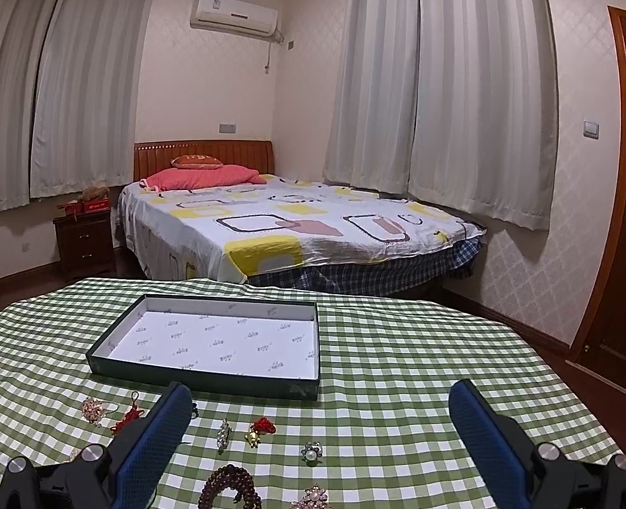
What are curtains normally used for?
Curtains are normally used to cover windows, blocking light and giving privacy.

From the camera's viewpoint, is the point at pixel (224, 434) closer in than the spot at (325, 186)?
yep

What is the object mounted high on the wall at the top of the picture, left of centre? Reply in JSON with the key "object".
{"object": "air conditioner"}

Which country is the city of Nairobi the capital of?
Nairobi is the capital of Kenya.

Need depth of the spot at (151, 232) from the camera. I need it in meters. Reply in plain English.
In camera coordinates, the spot at (151, 232) has a depth of 1.29 meters.

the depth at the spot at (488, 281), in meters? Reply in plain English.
The range from the camera to the spot at (488, 281) is 1.61 meters.

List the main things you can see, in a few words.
Bed, pillows, curtains, air conditioner, nightstand, checked tablecloth, open box, jewellery, beaded bracelet

